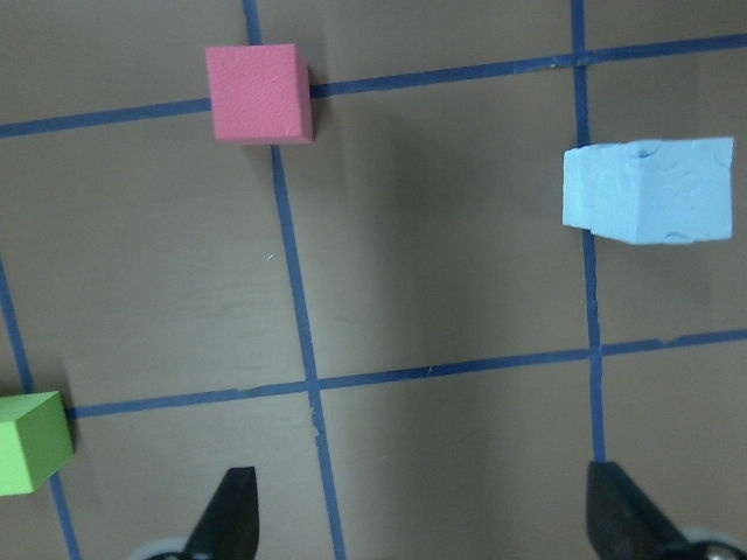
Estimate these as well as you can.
1. Give me the range from the camera to the block at <642, 191>. No need to be exact.
319 mm.
2. Looking at the gripper, is the block at <642, 191> off to its left or its right?
Right.
3. vertical offset of the block at <642, 191> from the tool axis in the gripper's own frame? No need to be exact.
Up 92 mm.
